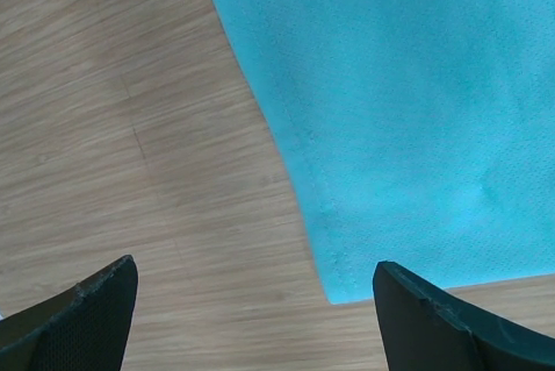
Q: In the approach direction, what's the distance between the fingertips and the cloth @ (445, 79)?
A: Close to 2.7 inches.
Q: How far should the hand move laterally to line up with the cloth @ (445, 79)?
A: About 2.8 inches to the right, I think.
